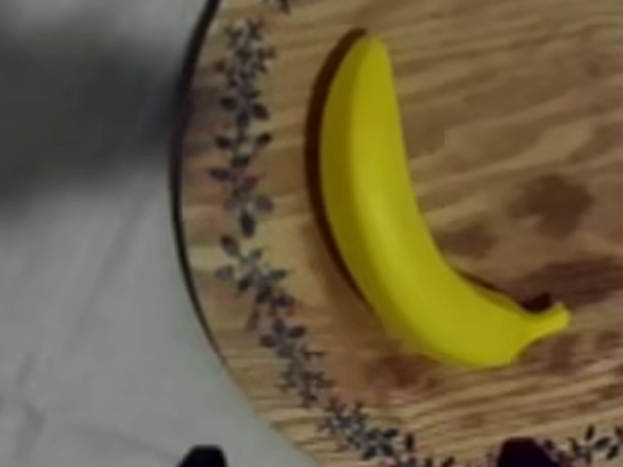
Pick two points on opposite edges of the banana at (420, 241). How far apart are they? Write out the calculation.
Physical size ≈ 14.0 cm
Opposite edges: (315, 89), (505, 364)
Apparent size = √((505 - 315)² + (364 - 89)²) = 334 px
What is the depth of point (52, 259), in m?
0.299
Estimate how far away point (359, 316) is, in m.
0.331
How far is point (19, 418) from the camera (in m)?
0.307
